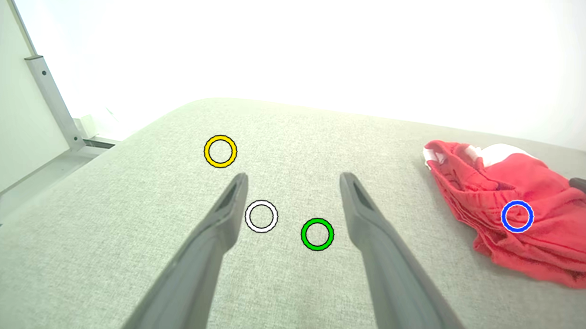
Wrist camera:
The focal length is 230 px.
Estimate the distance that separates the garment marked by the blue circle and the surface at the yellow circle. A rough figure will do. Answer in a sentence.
distance from the garment marked by the blue circle to the surface at the yellow circle is roughly 32 cm
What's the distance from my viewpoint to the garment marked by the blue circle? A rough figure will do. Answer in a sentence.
From the lens, the garment marked by the blue circle is about 18 cm away.
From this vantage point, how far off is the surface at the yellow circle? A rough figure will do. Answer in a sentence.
The surface at the yellow circle sits 31 cm from the camera.
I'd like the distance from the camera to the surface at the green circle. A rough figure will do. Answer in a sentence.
The surface at the green circle has a depth from the camera of 21 cm.
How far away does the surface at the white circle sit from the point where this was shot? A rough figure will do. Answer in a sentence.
The z-distance from the camera to the surface at the white circle is 22 cm.
